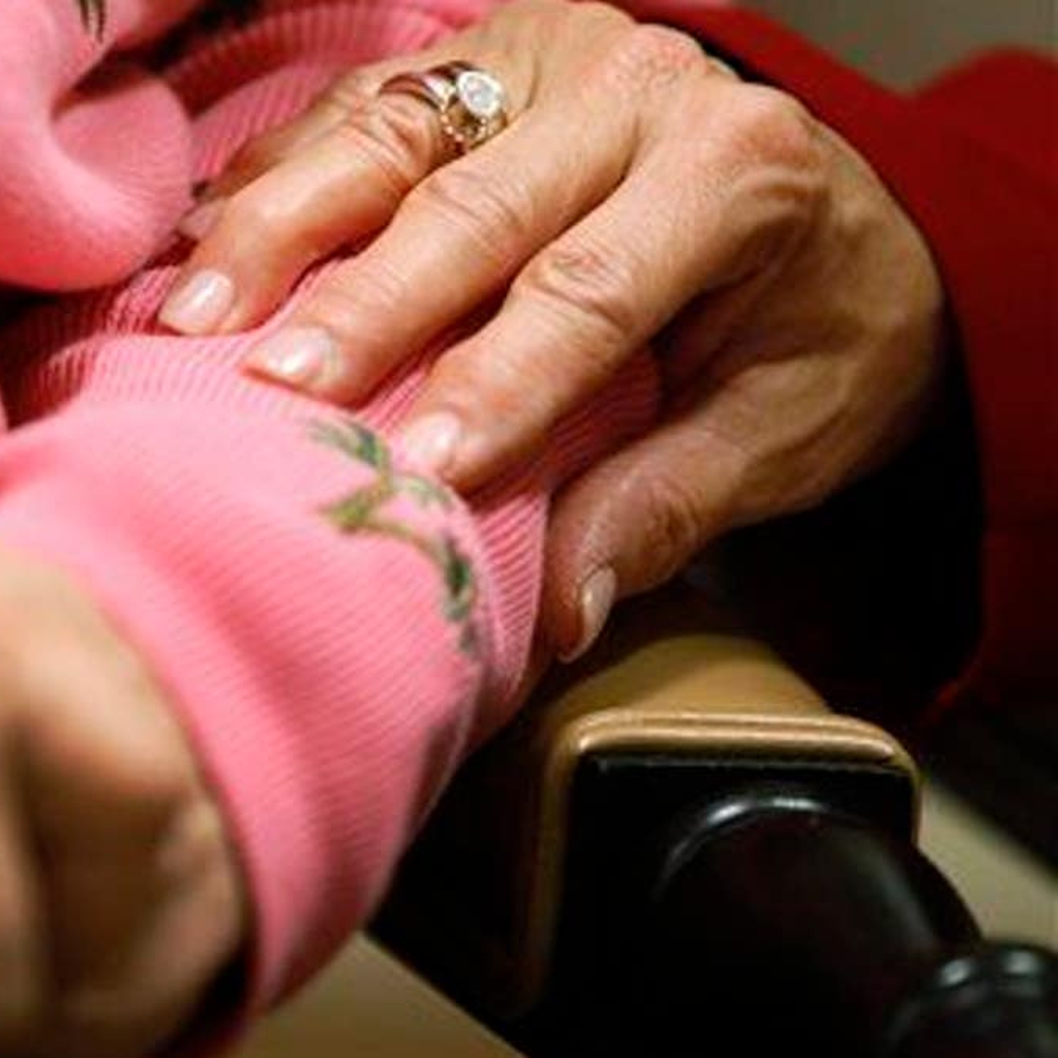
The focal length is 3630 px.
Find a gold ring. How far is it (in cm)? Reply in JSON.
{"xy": [458, 101], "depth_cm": 56.3}
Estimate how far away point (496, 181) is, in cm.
54.2
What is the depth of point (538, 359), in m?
0.521
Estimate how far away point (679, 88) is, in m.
0.568
